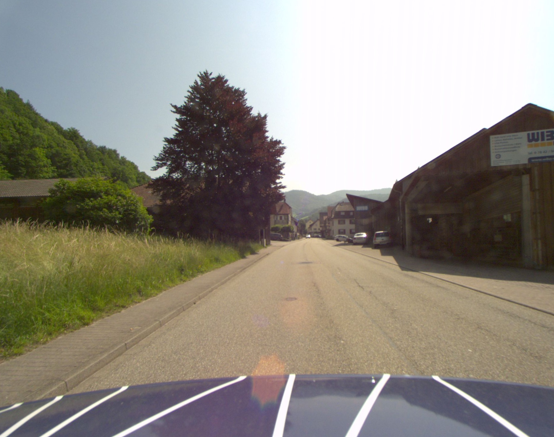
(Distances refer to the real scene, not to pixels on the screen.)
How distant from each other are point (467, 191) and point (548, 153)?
643cm

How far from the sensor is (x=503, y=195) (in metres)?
15.1

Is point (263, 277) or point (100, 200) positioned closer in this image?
point (263, 277)

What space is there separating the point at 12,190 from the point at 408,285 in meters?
35.6

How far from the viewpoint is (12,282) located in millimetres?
4646

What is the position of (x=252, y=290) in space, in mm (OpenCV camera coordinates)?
(-701, 2197, 8325)

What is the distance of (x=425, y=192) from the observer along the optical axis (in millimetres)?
18736

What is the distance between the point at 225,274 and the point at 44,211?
78.4ft

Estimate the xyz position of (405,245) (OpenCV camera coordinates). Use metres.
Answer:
(10.83, 2.32, 22.65)

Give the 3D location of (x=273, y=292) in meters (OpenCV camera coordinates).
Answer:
(-0.09, 2.16, 7.98)

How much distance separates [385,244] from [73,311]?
23863 millimetres

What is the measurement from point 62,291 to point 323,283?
259 inches

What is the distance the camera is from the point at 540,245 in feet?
39.8

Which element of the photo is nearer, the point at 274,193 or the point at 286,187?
the point at 274,193

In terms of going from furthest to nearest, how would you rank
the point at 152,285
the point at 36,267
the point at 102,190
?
the point at 102,190
the point at 152,285
the point at 36,267

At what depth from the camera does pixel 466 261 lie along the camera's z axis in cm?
1801

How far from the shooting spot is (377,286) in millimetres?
8240

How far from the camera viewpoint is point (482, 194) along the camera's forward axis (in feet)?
57.4

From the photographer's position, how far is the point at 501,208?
15.4m

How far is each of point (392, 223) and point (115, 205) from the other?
26371 mm

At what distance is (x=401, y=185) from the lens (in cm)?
2303

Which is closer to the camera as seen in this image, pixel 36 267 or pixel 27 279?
pixel 27 279

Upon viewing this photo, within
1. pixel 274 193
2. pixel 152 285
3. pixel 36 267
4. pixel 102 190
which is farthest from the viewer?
pixel 102 190
